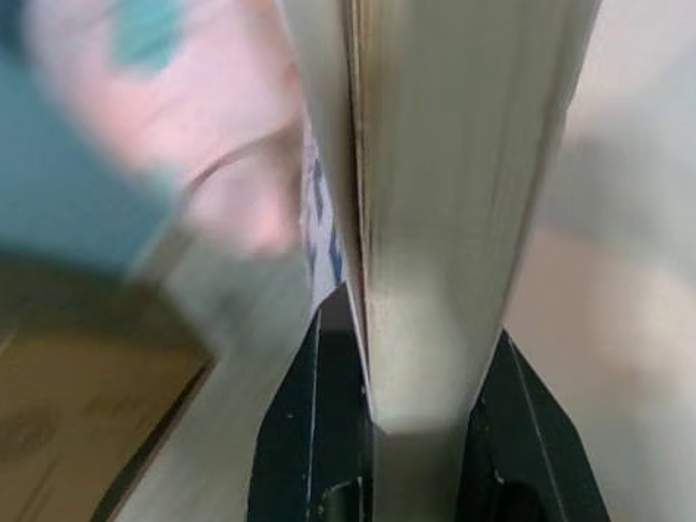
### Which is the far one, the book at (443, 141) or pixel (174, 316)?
pixel (174, 316)

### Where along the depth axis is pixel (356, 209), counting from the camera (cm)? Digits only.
6.3

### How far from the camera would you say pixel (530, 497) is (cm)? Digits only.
6.6

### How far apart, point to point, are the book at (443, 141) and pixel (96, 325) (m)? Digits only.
0.898

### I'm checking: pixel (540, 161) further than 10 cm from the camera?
No

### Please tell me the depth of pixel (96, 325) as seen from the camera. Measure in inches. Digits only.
34.2

